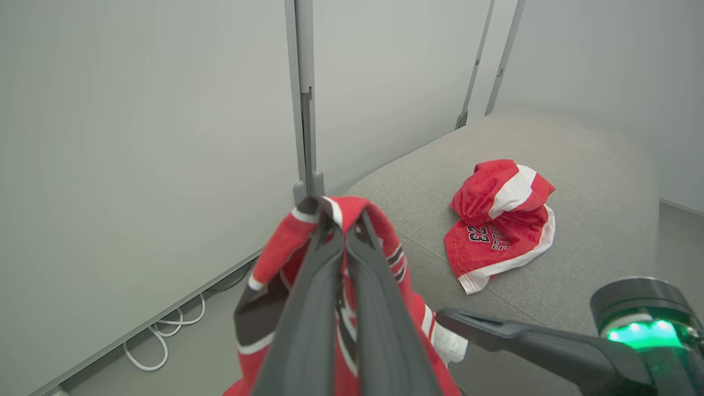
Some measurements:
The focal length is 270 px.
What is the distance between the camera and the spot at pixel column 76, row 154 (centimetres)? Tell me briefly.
The depth of the spot at pixel column 76, row 154 is 39.6 cm.
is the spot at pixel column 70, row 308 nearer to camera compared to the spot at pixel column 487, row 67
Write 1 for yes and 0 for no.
1
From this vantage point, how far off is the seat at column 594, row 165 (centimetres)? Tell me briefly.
The distance from the camera to the seat at column 594, row 165 is 63.0 cm.
